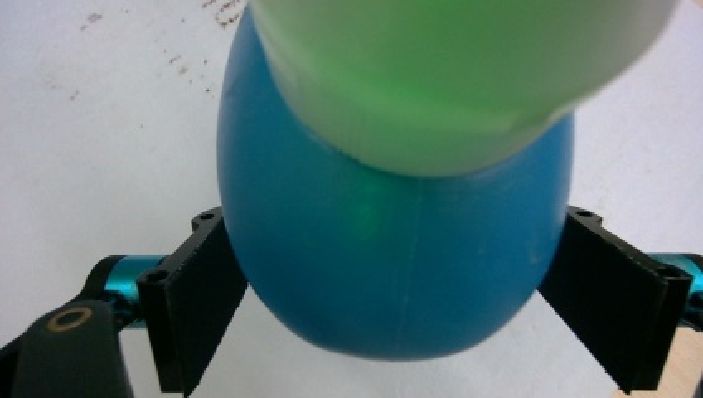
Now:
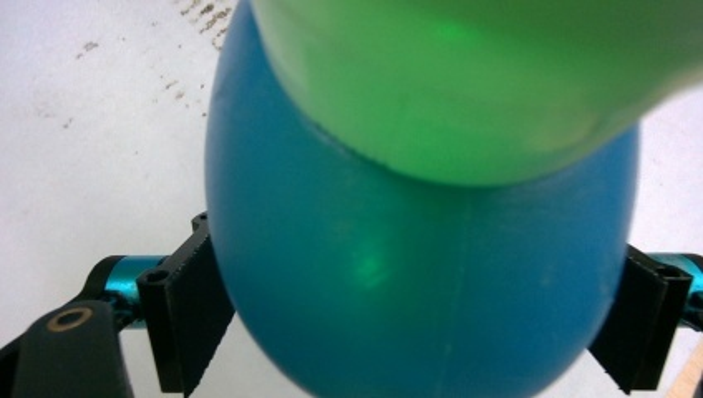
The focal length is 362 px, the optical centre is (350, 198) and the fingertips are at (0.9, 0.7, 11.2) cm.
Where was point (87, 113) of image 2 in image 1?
[92, 85]
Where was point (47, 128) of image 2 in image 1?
[54, 99]
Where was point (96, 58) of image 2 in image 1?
[101, 30]
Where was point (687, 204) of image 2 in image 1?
[685, 197]
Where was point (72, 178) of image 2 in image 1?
[79, 149]
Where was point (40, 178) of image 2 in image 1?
[49, 149]
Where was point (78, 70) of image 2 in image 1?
[83, 42]
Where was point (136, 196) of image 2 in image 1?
[143, 169]
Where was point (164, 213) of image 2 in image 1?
[170, 186]
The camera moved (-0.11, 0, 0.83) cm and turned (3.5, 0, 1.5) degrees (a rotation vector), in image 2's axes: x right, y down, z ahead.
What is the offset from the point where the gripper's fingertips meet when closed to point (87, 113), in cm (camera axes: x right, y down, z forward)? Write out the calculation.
Match in image 1: (92, 85)
Lens distortion: small
Corrected for the turn = (92, 85) rotated by (-3.5, 0, -1.5) degrees = (94, 115)
Parallax in x = 94 - 87 = 7 px, too small to triangulate
Estimated depth: about 22.2 cm
Right of the camera: about -16.4 cm
Down from the camera: about -5.3 cm
Offset = (right, down, depth) - fingertips = (-16.4, -5.3, 22.2) - (0.9, 0.7, 11.2) = (-17.3, -6.0, 11.0) cm
Between the fingers? no
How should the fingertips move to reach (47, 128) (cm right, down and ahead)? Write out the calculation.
Match in image 1: (54, 99)
Lens distortion: small
Corrected for the turn = (54, 99) rotated by (-3.5, 0, -1.5) degrees = (56, 130)
Parallax in x = 56 - 47 = 9 px, too small to triangulate
Estimated depth: about 21.8 cm
Right of the camera: about -18.5 cm
Down from the camera: about -4.3 cm
Offset = (right, down, depth) - fingertips = (-18.5, -4.3, 21.8) - (0.9, 0.7, 11.2) = (-19.4, -5.0, 10.6) cm
Between the fingers? no
